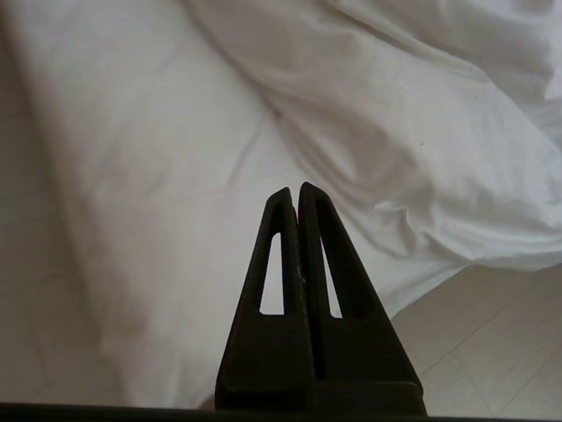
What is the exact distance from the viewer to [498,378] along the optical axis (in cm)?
109.5

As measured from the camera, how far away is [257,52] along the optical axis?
333 millimetres

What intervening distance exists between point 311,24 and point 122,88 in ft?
0.577

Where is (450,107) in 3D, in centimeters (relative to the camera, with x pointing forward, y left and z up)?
(33.0, -14.3, 8.7)

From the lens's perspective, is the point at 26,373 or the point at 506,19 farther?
the point at 26,373

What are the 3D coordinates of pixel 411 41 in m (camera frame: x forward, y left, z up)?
(0.316, -0.106, 0.137)

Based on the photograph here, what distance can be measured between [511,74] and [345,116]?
0.157 m

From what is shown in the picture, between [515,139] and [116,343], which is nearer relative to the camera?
[116,343]

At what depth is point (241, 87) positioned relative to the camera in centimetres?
36.9

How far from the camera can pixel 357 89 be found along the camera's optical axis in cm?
30.9

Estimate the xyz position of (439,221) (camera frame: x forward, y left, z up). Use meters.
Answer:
(0.378, -0.153, -0.011)

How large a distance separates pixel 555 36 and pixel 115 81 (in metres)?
0.382

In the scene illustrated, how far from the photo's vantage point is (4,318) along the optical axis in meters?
0.703

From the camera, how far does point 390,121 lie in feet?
1.018

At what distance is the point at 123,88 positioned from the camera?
34.2 centimetres

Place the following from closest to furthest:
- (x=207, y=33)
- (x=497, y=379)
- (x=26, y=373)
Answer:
(x=207, y=33), (x=26, y=373), (x=497, y=379)

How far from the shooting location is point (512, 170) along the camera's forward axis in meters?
0.375

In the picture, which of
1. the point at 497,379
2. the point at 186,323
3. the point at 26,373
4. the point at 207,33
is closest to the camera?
the point at 186,323

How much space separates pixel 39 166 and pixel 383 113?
83.2cm

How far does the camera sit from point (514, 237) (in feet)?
1.429

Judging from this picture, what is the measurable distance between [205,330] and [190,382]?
0.155 ft

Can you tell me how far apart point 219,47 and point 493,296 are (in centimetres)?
117.6

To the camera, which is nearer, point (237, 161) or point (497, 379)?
point (237, 161)
